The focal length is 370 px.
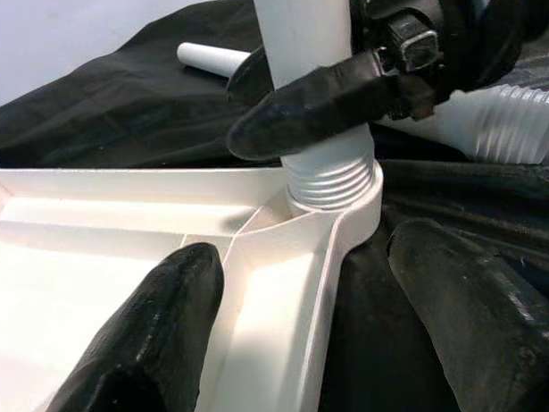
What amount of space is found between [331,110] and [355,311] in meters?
0.104

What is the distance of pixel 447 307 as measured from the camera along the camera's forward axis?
7.7cm

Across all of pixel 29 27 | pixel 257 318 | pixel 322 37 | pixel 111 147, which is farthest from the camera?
pixel 29 27

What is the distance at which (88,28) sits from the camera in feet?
1.639

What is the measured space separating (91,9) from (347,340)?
54.3cm

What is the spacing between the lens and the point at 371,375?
0.163 metres

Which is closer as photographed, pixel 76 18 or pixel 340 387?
pixel 340 387

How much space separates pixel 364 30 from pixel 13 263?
27.0 cm

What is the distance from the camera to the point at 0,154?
0.355 metres

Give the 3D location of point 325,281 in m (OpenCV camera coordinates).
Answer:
(0.022, 0.033, 0.161)

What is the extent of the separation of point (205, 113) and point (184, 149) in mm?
50

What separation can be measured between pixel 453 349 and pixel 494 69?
0.373 ft

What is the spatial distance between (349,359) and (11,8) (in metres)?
0.532

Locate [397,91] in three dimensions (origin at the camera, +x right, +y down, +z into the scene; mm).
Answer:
(47, -44, 138)

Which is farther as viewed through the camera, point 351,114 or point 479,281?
point 351,114

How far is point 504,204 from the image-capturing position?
0.203 meters

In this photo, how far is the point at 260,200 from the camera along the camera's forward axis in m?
0.235

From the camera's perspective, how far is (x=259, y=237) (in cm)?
18.4

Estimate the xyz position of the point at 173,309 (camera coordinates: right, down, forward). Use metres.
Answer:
(-0.019, 0.019, 0.068)

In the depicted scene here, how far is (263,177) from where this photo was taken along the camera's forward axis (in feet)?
0.721

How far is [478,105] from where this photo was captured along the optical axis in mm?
209

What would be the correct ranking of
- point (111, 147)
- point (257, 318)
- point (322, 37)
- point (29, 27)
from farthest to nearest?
1. point (29, 27)
2. point (111, 147)
3. point (257, 318)
4. point (322, 37)
